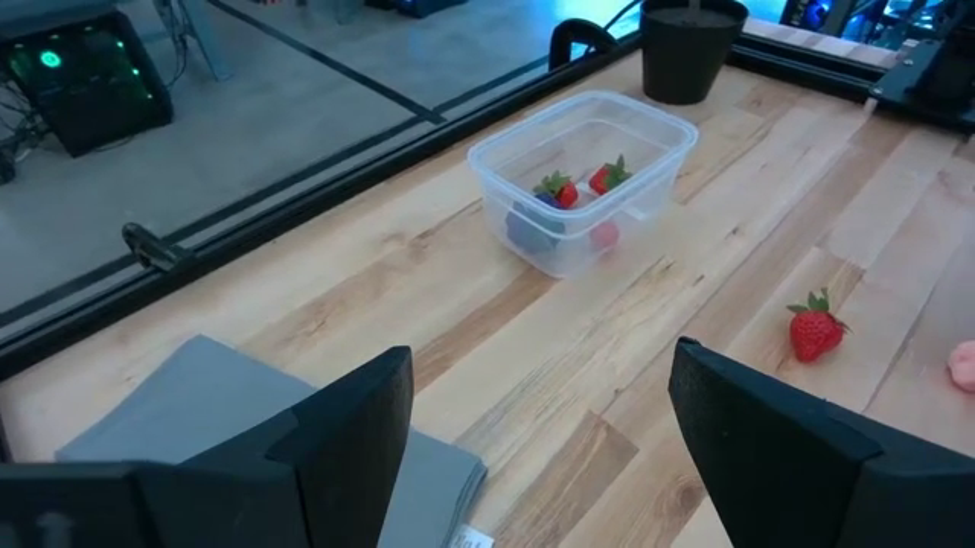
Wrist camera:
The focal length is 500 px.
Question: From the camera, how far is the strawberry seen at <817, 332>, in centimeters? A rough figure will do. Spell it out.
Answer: thirty-four centimetres

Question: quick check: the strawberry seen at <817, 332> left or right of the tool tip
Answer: right

